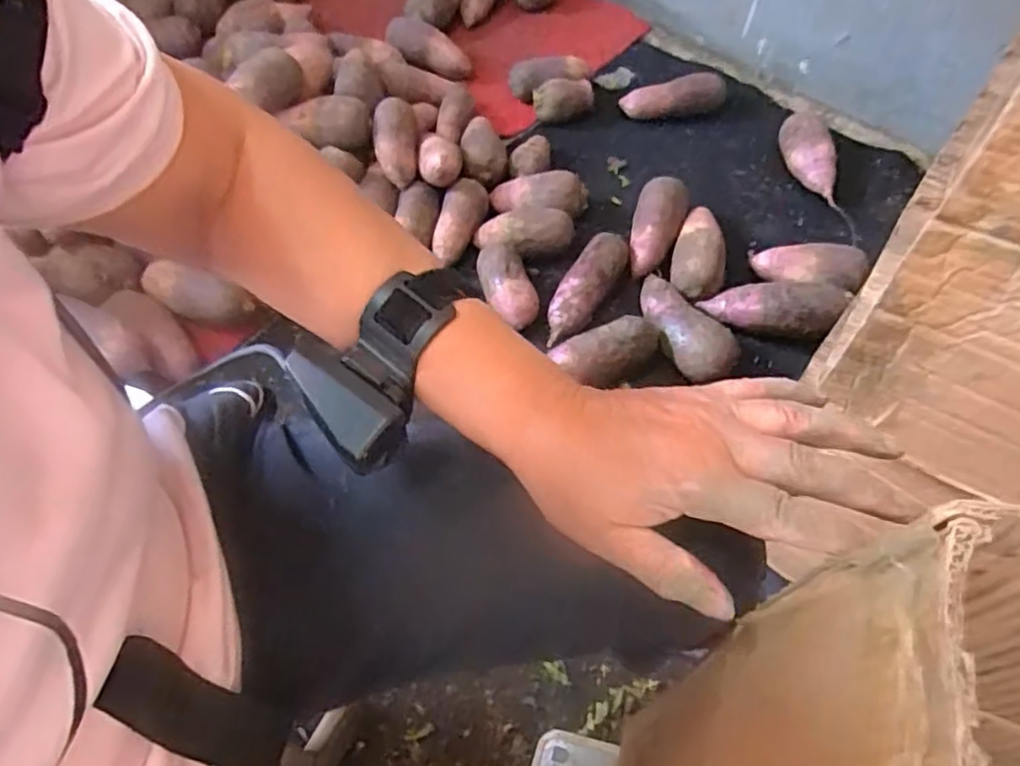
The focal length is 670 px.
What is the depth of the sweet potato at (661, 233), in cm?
100.5
